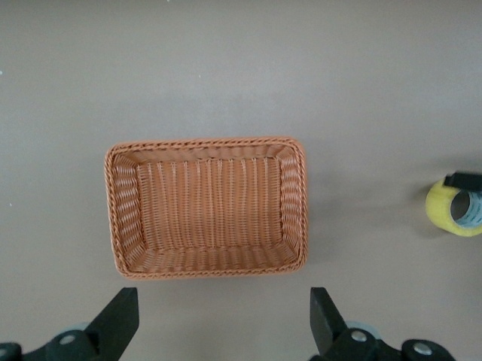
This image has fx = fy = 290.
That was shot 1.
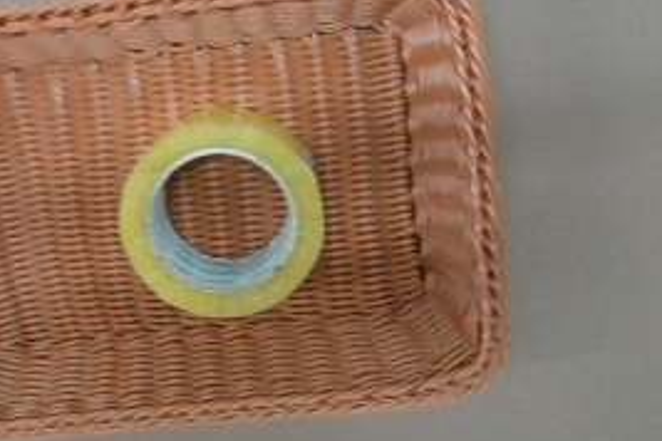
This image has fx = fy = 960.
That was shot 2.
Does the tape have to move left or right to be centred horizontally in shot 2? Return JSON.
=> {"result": "right"}
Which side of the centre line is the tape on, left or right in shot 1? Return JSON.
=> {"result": "right"}
